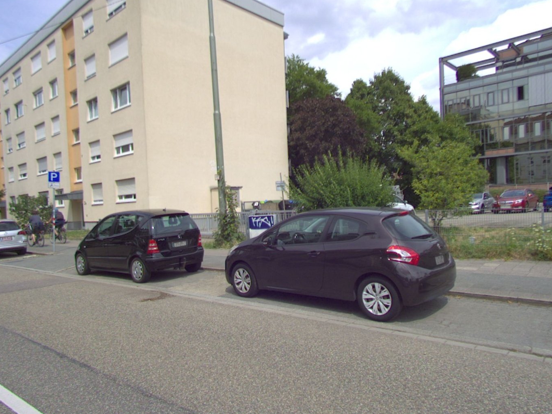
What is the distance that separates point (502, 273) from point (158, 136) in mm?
19860

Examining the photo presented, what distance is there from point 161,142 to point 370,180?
14.1 metres

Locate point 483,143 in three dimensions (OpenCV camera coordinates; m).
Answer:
(22.62, -6.78, 44.54)

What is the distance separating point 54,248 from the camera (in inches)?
697

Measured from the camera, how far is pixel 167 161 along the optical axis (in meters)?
23.6

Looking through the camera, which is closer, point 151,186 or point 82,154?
point 151,186

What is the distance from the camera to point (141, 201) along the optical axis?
2315 centimetres

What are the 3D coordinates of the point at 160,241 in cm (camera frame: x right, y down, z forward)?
(-250, 72, 867)

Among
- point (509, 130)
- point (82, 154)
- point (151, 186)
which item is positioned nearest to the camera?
point (151, 186)

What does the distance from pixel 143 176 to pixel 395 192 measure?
47.8 feet

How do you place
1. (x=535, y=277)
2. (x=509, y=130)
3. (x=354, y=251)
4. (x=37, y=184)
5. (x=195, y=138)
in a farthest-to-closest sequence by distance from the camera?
1. (x=509, y=130)
2. (x=37, y=184)
3. (x=195, y=138)
4. (x=535, y=277)
5. (x=354, y=251)

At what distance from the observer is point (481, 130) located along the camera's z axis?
44.8m

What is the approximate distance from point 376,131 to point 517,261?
102 feet

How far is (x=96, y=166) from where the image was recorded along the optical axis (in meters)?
26.8

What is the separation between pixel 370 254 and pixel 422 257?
25.8 inches

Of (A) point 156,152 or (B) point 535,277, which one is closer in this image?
(B) point 535,277

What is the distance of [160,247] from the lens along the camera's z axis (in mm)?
8720

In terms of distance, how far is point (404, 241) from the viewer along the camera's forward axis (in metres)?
5.22

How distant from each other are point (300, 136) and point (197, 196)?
32.2 ft

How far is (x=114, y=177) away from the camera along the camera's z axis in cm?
2523

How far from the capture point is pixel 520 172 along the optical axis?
139 feet

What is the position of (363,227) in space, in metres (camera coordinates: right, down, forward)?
(1.17, 0.27, 5.46)

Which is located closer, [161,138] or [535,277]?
[535,277]
